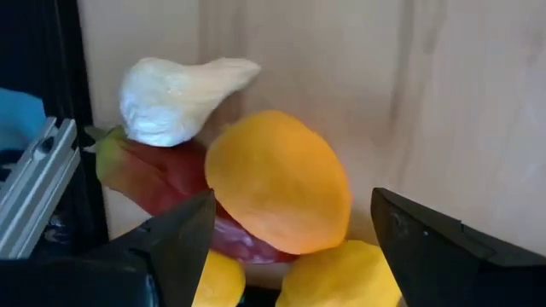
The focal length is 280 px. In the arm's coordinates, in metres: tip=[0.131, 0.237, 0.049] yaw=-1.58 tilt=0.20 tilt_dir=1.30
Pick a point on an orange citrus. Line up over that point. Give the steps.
Orange citrus: at (281, 182)
Going straight down, the gripper lands at: (301, 194)
Offset right in the picture ≈ -0.009 m
Offset up in the picture ≈ 0.004 m
Picture right, in the arm's axes = (cos(yaw), sin(yaw)) = (cos(-1.58), sin(-1.58)) = (-0.009, -1.000)
Picture up, in the arm's axes = (-sin(yaw), cos(yaw)) = (1.000, -0.009)
Move = offset right × picture right + offset up × picture up = -0.009 × (-0.009, -1.000) + 0.004 × (1.000, -0.009) = (0.004, 0.009) m
Goal = tip + move = (0.131, 0.237) + (0.004, 0.009) = (0.135, 0.246) m
Distance to move = √(0.004² + 0.009²) = 0.010 m
Lined up before moving (within 0.02 m)? 0.010 < 0.02, so yes
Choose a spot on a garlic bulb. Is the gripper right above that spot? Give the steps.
Garlic bulb: at (175, 98)
Going straight down, the gripper lands at: (301, 194)
Offset right in the picture ≈ -0.057 m
Offset up in the picture ≈ 0.035 m
Picture right, in the arm's axes = (cos(yaw), sin(yaw)) = (cos(-1.58), sin(-1.58)) = (-0.009, -1.000)
Picture up, in the arm's axes = (-sin(yaw), cos(yaw)) = (1.000, -0.009)
Move = offset right × picture right + offset up × picture up = -0.057 × (-0.009, -1.000) + 0.035 × (1.000, -0.009) = (0.036, 0.057) m
Goal = tip + move = (0.131, 0.237) + (0.036, 0.057) = (0.167, 0.294) m
Distance to move = √(0.036² + 0.057²) = 0.067 m
Lined up (within 0.02 m)? 0.067 ≥ 0.02, so no
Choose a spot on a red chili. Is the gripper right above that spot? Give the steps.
Red chili: at (163, 182)
Going straight down, the gripper lands at: (301, 194)
Offset right in the picture ≈ -0.068 m
Offset up in the picture ≈ -0.006 m (as if seen from straight overhead; perspective puts the point's pixel above the landing spot)
Picture right, in the arm's axes = (cos(yaw), sin(yaw)) = (cos(-1.58), sin(-1.58)) = (-0.009, -1.000)
Picture up, in the arm's axes = (-sin(yaw), cos(yaw)) = (1.000, -0.009)
Move = offset right × picture right + offset up × picture up = -0.068 × (-0.009, -1.000) + (-0.006) × (1.000, -0.009) = (-0.005, 0.068) m
Goal = tip + move = (0.131, 0.237) + (-0.005, 0.068) = (0.126, 0.305) m
Distance to move = √((-0.005)² + 0.068²) = 0.068 m
Lined up (within 0.02 m)? 0.068 ≥ 0.02, so no
